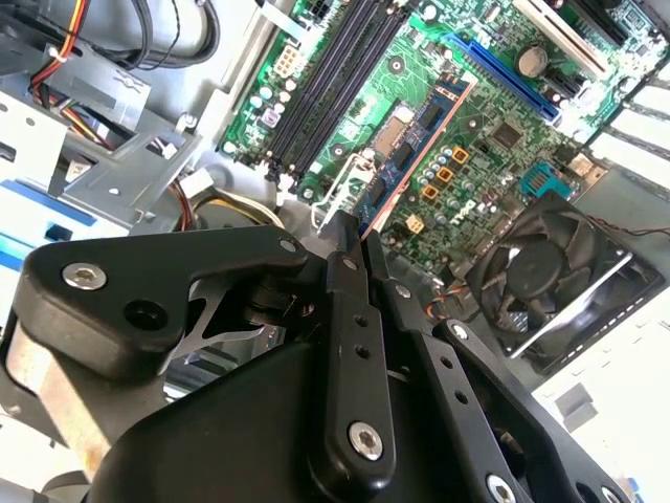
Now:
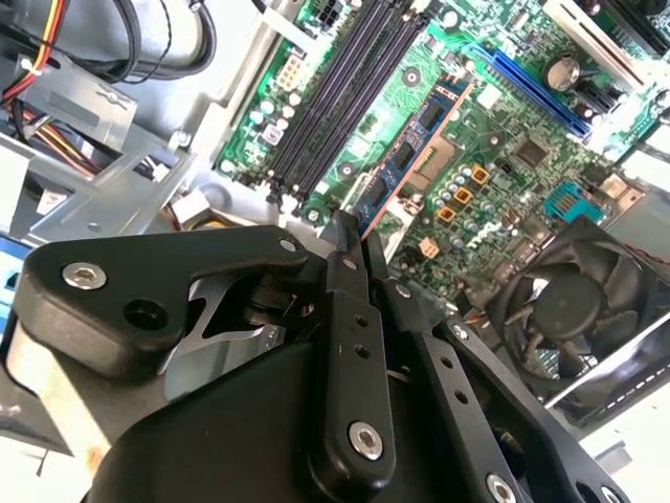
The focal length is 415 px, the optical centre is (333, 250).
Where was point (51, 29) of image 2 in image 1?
[76, 21]
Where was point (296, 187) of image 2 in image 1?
[292, 166]
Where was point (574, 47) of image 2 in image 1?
[542, 38]
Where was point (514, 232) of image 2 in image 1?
[493, 208]
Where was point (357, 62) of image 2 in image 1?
[346, 51]
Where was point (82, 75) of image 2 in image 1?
[101, 62]
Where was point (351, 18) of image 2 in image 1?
[340, 11]
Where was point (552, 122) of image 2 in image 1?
[525, 106]
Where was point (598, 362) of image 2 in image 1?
[557, 313]
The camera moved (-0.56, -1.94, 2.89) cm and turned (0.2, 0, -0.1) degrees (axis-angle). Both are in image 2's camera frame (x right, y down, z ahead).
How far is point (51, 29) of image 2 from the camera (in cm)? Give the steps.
In image 1: (76, 21)
Lens distortion: small
With the camera's turn undone = (76, 21) rotated by (-0.2, 0, 0.1) degrees = (77, 22)
Disparity in x = 77 - 51 = 26 px
Pixels from centre = 77 - 333 = -256 px
Depth = (focal length · move right - pixels from centre · move ahead) / disparity = (415 · (-0.56) - (-256) · 2.89) / 26 = (-232.4 - (-739.84)) / 26 = 507.44 / 26 = 19.5 cm
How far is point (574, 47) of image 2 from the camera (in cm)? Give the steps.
In image 1: (542, 38)
Lens distortion: small
With the camera's turn undone = (542, 38) rotated by (-0.2, 0, 0.1) degrees = (542, 40)
Disparity in x = 542 - 574 = -32 px
Pixels from centre = 542 - 333 = 209 px
Depth = (focal length · move right - pixels from centre · move ahead) / disparity = (415 · (-0.56) - 209 · 2.89) / (-32) = (-232.4 - 604.01) / (-32) = -836.41 / (-32) = 26.1 cm
